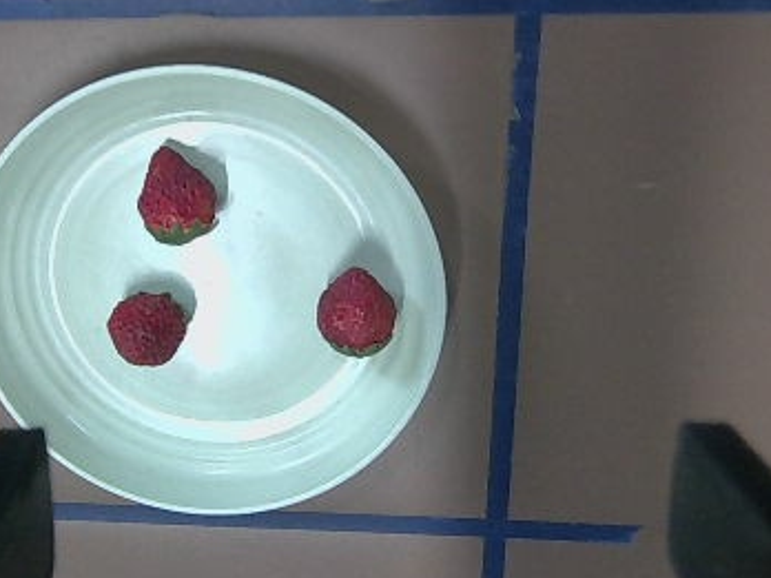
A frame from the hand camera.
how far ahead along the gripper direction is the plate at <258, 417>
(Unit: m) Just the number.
0.273
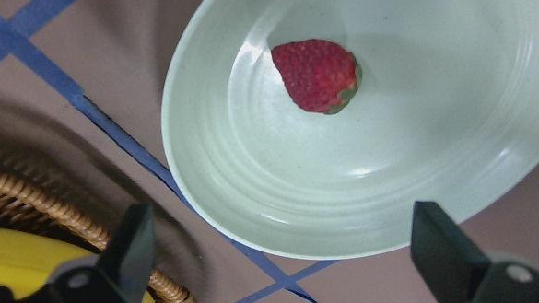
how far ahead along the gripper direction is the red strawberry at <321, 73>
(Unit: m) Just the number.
0.038
